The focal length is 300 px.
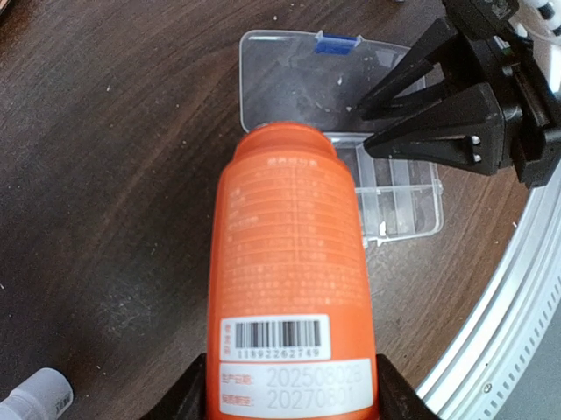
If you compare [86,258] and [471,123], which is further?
[86,258]

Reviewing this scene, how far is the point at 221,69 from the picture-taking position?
0.176 meters

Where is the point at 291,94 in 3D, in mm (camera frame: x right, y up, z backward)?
(2, 83, -184)

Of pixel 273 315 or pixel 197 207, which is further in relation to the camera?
pixel 197 207

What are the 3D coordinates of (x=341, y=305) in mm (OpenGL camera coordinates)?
(13, -21, -70)

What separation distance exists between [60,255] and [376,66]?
26.0 cm

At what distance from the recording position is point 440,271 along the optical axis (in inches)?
7.86

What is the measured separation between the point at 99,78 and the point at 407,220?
0.233 meters

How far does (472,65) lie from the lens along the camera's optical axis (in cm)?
11.7

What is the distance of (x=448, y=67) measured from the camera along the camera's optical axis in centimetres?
13.3

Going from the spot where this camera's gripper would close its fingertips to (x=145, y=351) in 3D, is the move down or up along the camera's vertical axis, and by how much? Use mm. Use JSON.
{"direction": "down", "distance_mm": 30}

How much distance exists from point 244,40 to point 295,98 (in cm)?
5.8

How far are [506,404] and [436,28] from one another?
0.346m

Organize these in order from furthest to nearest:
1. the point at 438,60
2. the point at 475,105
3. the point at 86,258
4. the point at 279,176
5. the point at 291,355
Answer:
the point at 86,258 > the point at 438,60 > the point at 475,105 > the point at 279,176 > the point at 291,355

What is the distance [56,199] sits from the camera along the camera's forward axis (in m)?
0.151

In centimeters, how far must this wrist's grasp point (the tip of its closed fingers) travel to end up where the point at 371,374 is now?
3.4

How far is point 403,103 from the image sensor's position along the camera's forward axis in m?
0.165

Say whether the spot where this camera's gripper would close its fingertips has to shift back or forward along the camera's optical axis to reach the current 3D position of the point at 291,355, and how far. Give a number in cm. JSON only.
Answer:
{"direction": "back", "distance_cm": 3.1}

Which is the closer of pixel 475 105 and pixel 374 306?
pixel 475 105

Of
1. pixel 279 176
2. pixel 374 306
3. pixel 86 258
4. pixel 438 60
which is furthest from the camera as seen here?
pixel 374 306

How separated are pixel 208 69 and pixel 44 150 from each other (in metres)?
0.127

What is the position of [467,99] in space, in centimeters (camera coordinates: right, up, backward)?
(7.9, 5.3, -10.7)

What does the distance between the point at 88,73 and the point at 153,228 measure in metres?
0.124

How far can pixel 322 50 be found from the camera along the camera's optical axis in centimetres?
17.9

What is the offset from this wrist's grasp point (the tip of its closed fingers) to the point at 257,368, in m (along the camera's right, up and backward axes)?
(-0.008, 0.019, 0.032)

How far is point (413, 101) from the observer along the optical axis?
0.540 ft

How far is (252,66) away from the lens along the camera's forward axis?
180 millimetres
